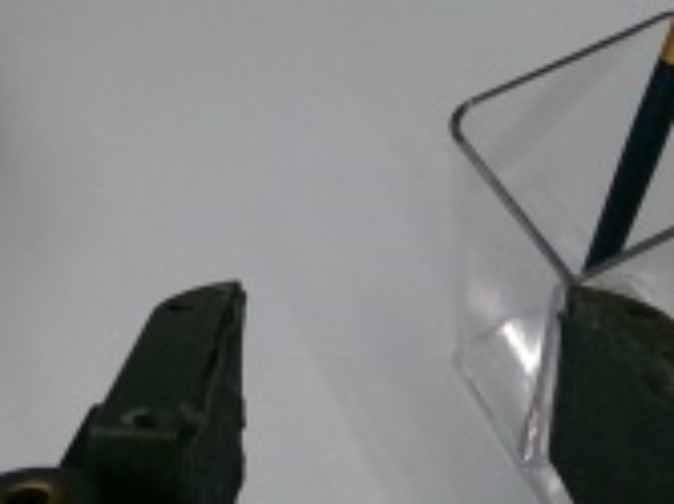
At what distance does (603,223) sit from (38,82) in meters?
0.24

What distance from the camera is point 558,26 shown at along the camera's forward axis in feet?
1.09

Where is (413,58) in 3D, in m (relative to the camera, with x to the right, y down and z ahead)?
(0.028, -0.072, 0.333)

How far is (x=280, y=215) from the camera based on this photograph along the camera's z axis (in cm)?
29.9

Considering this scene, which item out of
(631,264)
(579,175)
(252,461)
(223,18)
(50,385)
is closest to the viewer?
(631,264)

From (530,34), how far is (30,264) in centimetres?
20.0

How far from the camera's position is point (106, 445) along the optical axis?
7.2 cm

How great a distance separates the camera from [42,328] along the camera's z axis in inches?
11.25

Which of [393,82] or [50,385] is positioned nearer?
[50,385]

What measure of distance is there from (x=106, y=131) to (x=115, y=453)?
0.28 metres

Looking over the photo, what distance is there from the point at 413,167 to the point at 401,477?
0.363 ft

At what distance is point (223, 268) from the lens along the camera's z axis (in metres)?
0.29

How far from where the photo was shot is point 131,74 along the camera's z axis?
349 millimetres

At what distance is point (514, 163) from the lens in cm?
19.5

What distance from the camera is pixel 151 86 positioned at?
343mm

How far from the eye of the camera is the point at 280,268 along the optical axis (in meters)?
0.29

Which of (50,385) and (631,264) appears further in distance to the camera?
(50,385)

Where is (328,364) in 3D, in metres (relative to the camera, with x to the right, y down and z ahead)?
(-0.003, 0.034, 0.264)

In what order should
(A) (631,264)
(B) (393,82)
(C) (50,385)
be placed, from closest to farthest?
(A) (631,264) < (C) (50,385) < (B) (393,82)

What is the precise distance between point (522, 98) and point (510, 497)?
0.365 feet

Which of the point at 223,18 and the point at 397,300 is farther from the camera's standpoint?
the point at 223,18

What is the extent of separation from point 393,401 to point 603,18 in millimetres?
173

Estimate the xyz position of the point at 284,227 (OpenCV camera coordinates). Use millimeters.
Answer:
(-18, -8, 296)
